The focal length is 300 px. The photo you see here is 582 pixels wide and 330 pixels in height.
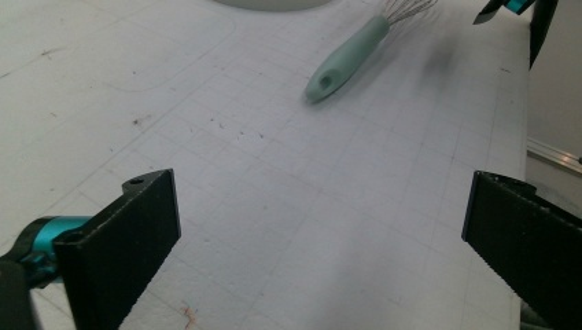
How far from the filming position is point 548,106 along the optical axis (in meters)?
0.957

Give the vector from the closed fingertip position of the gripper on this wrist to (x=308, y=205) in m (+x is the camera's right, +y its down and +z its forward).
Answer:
(0.001, 0.017, 0.070)

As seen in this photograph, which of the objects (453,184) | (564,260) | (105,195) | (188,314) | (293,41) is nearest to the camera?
(564,260)

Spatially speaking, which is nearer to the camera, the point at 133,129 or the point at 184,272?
the point at 184,272

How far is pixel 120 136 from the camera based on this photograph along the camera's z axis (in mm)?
201

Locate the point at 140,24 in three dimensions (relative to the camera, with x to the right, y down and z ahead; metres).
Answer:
(-0.145, -0.136, 0.285)

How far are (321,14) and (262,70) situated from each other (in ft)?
0.416

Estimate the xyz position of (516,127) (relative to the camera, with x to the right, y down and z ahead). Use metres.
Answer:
(0.189, -0.032, 0.248)

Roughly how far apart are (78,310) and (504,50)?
0.414 m

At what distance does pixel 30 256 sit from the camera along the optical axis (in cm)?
6.6

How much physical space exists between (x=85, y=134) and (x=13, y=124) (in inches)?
1.91

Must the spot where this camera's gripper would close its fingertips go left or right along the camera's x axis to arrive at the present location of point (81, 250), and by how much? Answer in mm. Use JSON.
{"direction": "left", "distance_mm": 50}

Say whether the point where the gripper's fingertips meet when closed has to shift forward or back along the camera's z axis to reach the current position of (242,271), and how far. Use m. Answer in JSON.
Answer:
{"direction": "forward", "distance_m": 0.042}

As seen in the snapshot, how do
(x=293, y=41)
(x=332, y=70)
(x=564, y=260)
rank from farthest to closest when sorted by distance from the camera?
(x=293, y=41) → (x=332, y=70) → (x=564, y=260)

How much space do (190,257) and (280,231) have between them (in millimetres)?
51

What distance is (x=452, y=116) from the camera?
0.249m

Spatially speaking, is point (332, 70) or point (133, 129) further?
point (332, 70)

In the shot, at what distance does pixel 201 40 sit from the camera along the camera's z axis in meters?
0.278

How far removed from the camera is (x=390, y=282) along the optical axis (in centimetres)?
16.0

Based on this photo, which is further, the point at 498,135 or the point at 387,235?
the point at 498,135

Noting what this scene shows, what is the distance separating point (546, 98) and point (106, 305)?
1246 millimetres

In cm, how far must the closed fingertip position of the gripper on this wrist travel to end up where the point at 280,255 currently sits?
6.7

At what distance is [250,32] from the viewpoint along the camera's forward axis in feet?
0.969

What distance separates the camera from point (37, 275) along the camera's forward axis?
0.064m

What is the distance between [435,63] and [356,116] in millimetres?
126

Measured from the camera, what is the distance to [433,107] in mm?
252

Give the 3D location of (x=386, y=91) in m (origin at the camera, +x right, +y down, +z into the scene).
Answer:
(0.083, -0.064, 0.259)
